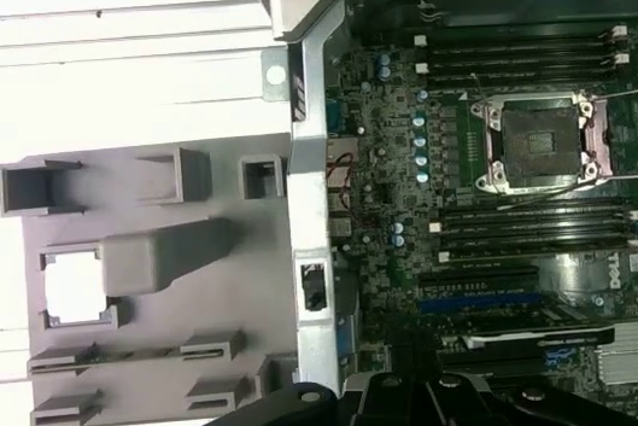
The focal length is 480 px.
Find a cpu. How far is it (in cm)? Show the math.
Location: (75, 287)
Opposite edges: (71, 253), (77, 322)
Size in the image = sqrt((77 - 71)**2 + (322 - 253)**2) = 69 px
True size ~ 5.1 cm
Distance = focal length * true size / size in the image = 480 * 5.1 / 69 = 35.5 cm
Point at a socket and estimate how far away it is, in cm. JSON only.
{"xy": [534, 144], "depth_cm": 35.8}
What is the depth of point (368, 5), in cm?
30.5
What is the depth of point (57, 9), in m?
0.37
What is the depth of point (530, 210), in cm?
35.7
